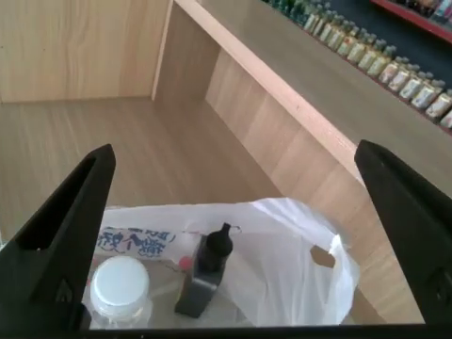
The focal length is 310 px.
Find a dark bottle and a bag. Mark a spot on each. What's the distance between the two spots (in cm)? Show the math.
Dark bottle: pixel (205, 274), depth ≈ 33.7 cm
Bag: pixel (287, 292), depth ≈ 34.5 cm
Difference in the image plane ≈ 9.5 cm
Depth difference = 34.5 - 33.7 = 0.8 cm
Total distance = sqrt(difference in the image plane^2 + depth difference^2) = sqrt(9.5^2 + 0.8^2) = 9.5 cm
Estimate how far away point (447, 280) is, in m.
0.073
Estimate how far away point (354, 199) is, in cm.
47.0
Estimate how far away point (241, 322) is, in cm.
39.7
